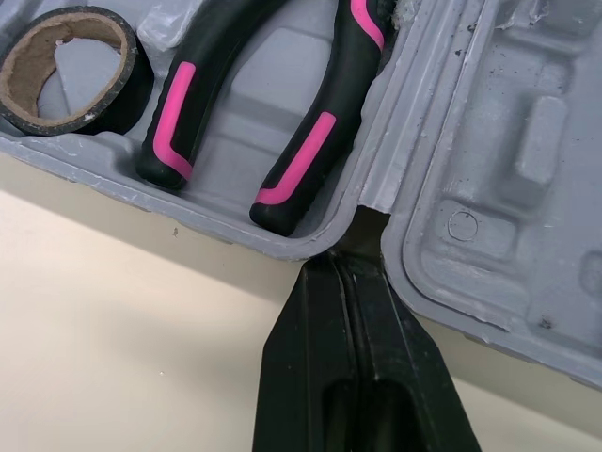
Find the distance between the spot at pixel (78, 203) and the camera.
11.2 centimeters.

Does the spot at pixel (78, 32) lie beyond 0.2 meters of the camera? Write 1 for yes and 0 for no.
0

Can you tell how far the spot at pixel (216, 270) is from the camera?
10.5 centimeters.

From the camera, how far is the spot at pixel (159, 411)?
10.1 centimeters.

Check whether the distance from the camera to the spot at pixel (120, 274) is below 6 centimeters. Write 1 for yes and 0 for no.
0

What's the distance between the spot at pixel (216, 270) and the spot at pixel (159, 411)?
4.2 centimeters.

